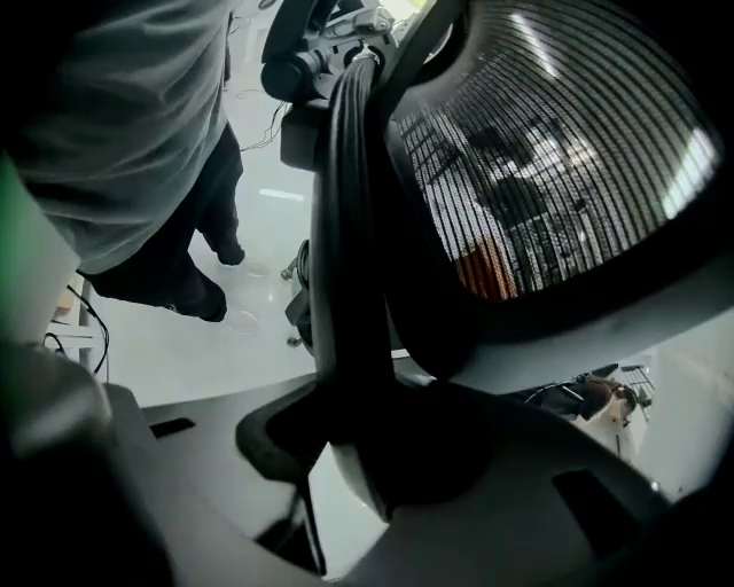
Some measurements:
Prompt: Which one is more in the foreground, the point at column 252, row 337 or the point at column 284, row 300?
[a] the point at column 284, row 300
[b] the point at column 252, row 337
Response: b

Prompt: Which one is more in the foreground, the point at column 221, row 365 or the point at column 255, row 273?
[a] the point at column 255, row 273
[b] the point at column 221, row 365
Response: b

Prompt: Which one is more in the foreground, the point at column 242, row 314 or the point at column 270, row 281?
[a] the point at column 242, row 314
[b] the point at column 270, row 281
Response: a

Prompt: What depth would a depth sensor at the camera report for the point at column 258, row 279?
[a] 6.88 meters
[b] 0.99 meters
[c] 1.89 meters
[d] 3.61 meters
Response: b

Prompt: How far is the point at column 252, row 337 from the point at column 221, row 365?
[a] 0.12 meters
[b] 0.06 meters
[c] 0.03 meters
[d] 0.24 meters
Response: d

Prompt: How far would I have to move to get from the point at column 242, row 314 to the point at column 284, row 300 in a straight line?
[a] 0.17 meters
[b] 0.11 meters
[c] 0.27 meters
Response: c

